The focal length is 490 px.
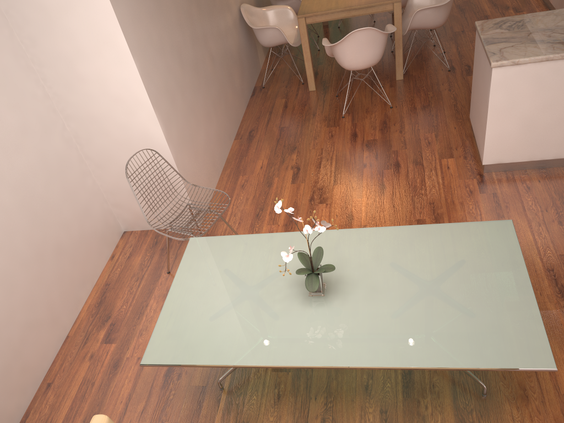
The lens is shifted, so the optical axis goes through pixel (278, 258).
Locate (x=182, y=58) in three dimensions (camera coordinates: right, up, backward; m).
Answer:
(-0.76, 1.58, -3.83)

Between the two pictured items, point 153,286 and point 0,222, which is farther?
point 153,286

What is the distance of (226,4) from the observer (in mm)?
4939

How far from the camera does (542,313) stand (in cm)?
281

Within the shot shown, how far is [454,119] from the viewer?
14.6ft

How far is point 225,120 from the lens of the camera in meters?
4.77

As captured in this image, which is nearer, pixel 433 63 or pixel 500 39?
pixel 500 39

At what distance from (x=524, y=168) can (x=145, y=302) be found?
3043 mm

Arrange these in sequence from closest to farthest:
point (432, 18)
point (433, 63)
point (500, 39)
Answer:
point (500, 39) → point (432, 18) → point (433, 63)

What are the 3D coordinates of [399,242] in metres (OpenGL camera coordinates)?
(0.66, 0.09, -2.65)

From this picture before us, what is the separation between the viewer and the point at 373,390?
267cm

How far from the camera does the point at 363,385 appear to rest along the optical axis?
8.86 feet

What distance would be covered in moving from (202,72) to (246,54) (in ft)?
5.01

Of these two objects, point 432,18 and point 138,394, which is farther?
point 432,18

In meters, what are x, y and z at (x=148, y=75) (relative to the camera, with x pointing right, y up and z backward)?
(-0.88, 1.24, -3.28)

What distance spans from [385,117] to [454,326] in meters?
3.05

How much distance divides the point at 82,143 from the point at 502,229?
2.93m

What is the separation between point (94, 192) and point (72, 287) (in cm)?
79

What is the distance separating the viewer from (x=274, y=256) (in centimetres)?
277

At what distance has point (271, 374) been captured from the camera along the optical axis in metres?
2.87

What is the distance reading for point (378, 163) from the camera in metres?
4.20

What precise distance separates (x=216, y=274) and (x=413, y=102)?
3.13 m

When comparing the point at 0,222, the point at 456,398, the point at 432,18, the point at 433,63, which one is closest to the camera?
the point at 456,398
